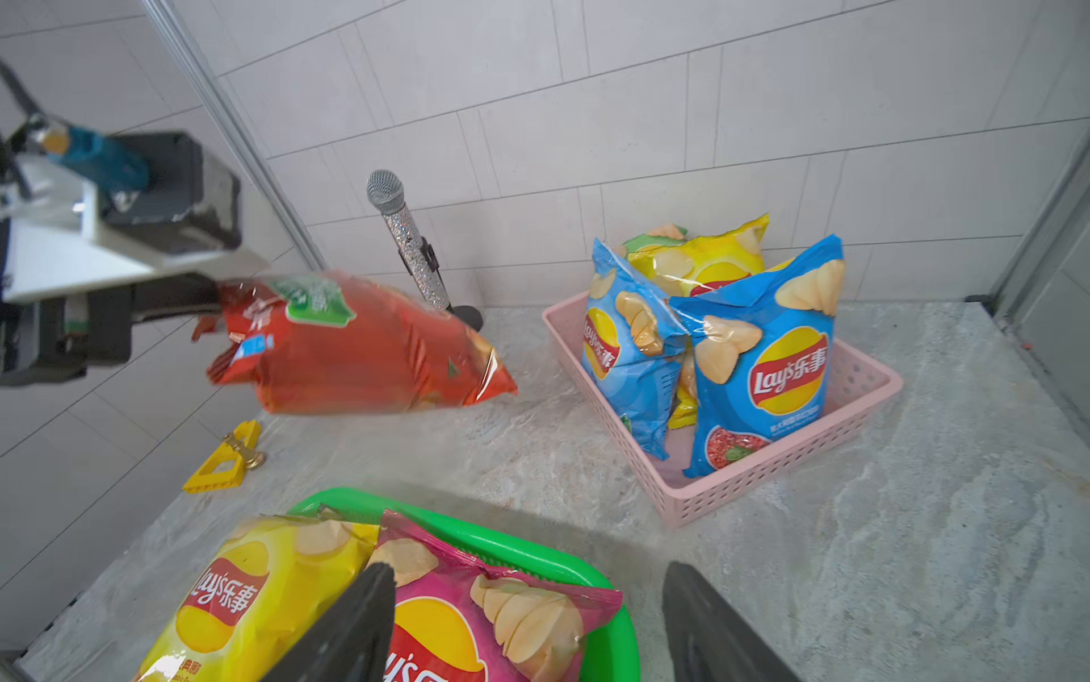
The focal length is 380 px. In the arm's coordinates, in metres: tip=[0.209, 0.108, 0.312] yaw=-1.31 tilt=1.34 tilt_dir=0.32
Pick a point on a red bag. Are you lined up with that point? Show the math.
Red bag: pixel (338, 346)
Going straight down, the gripper lands: below the image
Offset right in the image ≈ -0.098 m
Offset up in the image ≈ 0.109 m
Image right, in the arm's axes = (cos(yaw), sin(yaw)) = (cos(-1.31), sin(-1.31)) = (0.258, -0.966)
Image up, in the arm's axes = (-sin(yaw), cos(yaw)) = (0.966, 0.258)
Move = offset right × image right + offset up × image up = -0.098 × (0.258, -0.966) + 0.109 × (0.966, 0.258) = (0.080, 0.123) m
Goal = tip + move = (0.209, 0.108) + (0.080, 0.123) = (0.289, 0.231) m
Length of the move = √(0.080² + 0.123²) = 0.147 m
Lined up (within 0.02 m)? 0.147 ≥ 0.02, so no
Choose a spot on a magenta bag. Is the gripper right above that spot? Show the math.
Magenta bag: pixel (490, 623)
Going straight down, the gripper lands: below the image
Offset right in the image ≈ -0.074 m
Offset up in the image ≈ 0.050 m
Image right, in the arm's axes = (cos(yaw), sin(yaw)) = (cos(-1.31), sin(-1.31)) = (0.258, -0.966)
Image up, in the arm's axes = (-sin(yaw), cos(yaw)) = (0.966, 0.258)
Move = offset right × image right + offset up × image up = -0.074 × (0.258, -0.966) + 0.050 × (0.966, 0.258) = (0.029, 0.084) m
Goal = tip + move = (0.209, 0.108) + (0.029, 0.084) = (0.238, 0.192) m
Length of the move = √(0.029² + 0.084²) = 0.089 m
Lined up (within 0.02 m)? 0.089 ≥ 0.02, so no
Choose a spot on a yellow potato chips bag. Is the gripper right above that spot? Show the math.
Yellow potato chips bag: pixel (285, 564)
Going straight down, the gripper lands: below the image
Offset right in the image ≈ -0.229 m
Offset up in the image ≈ 0.087 m
Image right, in the arm's axes = (cos(yaw), sin(yaw)) = (cos(-1.31), sin(-1.31)) = (0.258, -0.966)
Image up, in the arm's axes = (-sin(yaw), cos(yaw)) = (0.966, 0.258)
Move = offset right × image right + offset up × image up = -0.229 × (0.258, -0.966) + 0.087 × (0.966, 0.258) = (0.025, 0.244) m
Goal = tip + move = (0.209, 0.108) + (0.025, 0.244) = (0.234, 0.352) m
Length of the move = √(0.025² + 0.244²) = 0.245 m
Lined up (within 0.02 m)? 0.245 ≥ 0.02, so no
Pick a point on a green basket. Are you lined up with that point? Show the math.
Green basket: pixel (611, 661)
Going straight down, the gripper lands: below the image
Offset right in the image ≈ -0.003 m
Offset up in the image ≈ 0.041 m
Image right, in the arm's axes = (cos(yaw), sin(yaw)) = (cos(-1.31), sin(-1.31)) = (0.258, -0.966)
Image up, in the arm's axes = (-sin(yaw), cos(yaw)) = (0.966, 0.258)
Move = offset right × image right + offset up × image up = -0.003 × (0.258, -0.966) + 0.041 × (0.966, 0.258) = (0.039, 0.013) m
Goal = tip + move = (0.209, 0.108) + (0.039, 0.013) = (0.248, 0.121) m
Length of the move = √(0.039² + 0.013²) = 0.041 m
Lined up (within 0.02 m)? 0.041 ≥ 0.02, so no
